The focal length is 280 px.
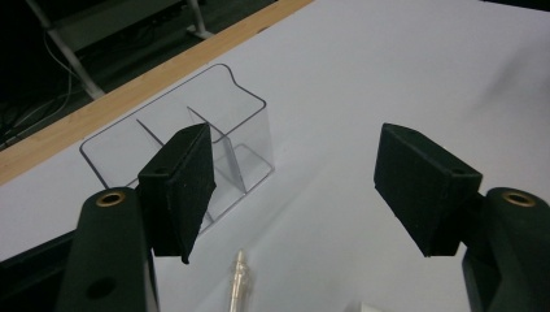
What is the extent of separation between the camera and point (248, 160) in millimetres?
248

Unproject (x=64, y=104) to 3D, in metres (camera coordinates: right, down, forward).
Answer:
(-1.170, -0.286, 1.550)

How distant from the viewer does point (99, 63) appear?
1781mm

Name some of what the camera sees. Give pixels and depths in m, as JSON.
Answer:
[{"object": "silver pen", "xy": [239, 286], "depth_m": 0.220}, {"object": "organizer", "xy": [238, 164], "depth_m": 0.239}]

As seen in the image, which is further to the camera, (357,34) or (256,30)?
(256,30)

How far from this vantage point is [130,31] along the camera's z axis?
1872 millimetres

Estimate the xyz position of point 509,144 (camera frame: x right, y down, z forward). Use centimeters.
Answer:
(23.8, -1.2, 28.4)

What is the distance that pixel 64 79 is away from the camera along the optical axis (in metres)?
1.547

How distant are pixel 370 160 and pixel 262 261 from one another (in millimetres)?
147

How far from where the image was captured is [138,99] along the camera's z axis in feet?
1.387

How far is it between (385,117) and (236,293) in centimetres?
24.4

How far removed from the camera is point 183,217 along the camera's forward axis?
0.077 meters

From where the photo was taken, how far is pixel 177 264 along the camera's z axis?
0.239 metres

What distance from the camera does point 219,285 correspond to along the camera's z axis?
0.738 feet

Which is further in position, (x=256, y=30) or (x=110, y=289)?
(x=256, y=30)

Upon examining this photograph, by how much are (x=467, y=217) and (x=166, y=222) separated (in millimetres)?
81

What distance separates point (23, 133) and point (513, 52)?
192.2 cm

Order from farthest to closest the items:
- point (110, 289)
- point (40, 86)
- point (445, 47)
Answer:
point (40, 86) > point (445, 47) > point (110, 289)
